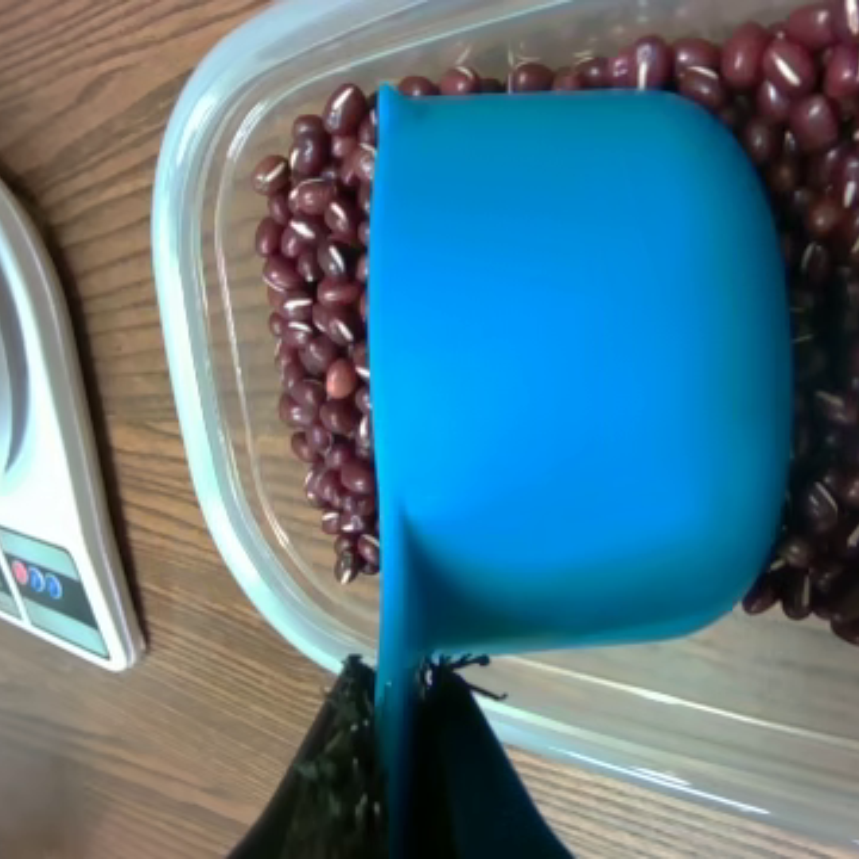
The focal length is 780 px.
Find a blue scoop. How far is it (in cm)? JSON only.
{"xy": [583, 359], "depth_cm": 9.0}
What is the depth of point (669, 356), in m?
0.09
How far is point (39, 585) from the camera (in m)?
0.34
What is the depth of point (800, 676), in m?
0.17
